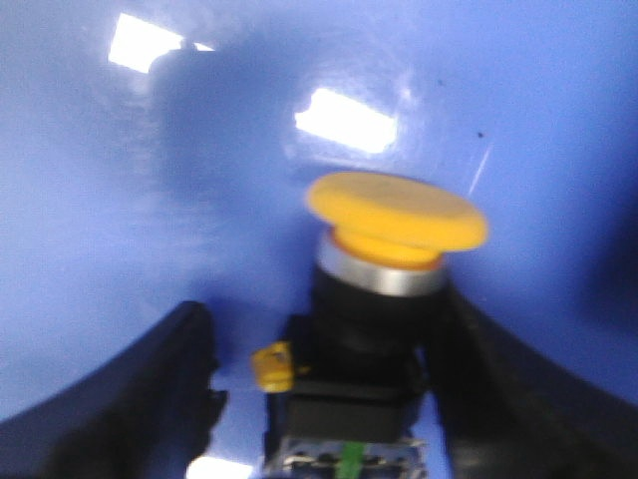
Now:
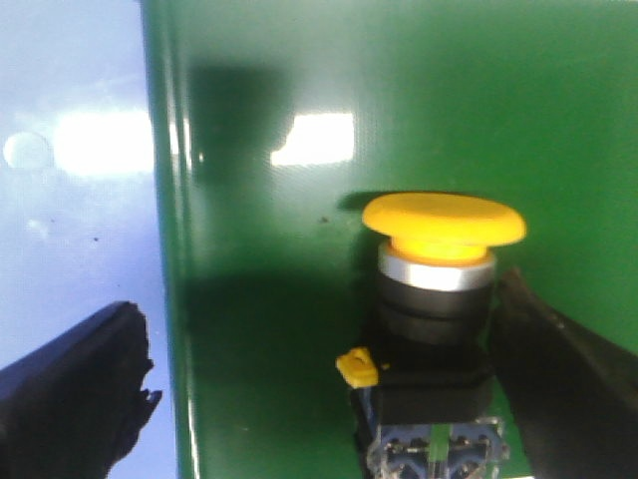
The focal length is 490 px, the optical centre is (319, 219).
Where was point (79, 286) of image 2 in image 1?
hidden
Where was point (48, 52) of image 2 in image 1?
out of view
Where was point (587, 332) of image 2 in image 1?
on the gripper
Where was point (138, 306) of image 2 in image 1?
on the gripper
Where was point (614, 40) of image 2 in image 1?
out of view
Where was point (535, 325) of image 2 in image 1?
on the gripper
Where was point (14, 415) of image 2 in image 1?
on the gripper
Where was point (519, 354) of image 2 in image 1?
on the gripper
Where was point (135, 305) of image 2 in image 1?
on the gripper
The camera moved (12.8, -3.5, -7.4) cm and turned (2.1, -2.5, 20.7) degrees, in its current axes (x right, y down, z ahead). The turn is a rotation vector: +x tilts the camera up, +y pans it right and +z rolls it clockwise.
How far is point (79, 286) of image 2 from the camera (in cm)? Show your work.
Same point in image 1: hidden, so can't triangulate
Depth by eye ≈ 20.1 cm
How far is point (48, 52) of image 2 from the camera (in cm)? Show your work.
Same point in image 1: out of view, so can't triangulate
Depth by eye ≈ 18.2 cm
